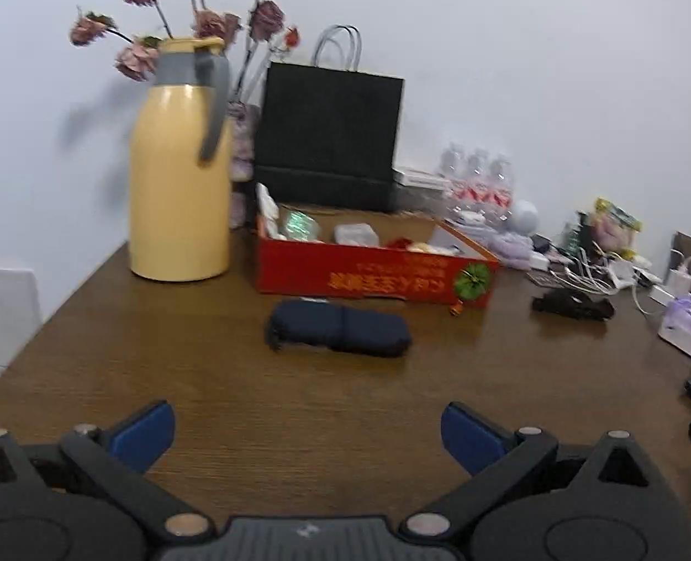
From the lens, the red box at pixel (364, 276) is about 50.8 cm away.
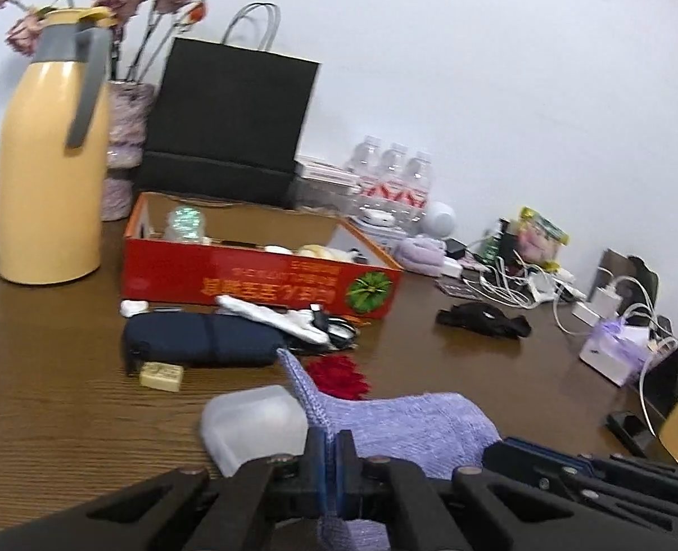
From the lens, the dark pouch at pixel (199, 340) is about 32.6 cm away.
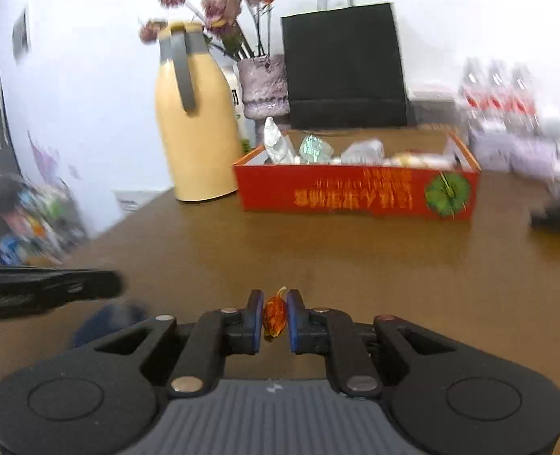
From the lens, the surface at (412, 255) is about 28.3 cm away.
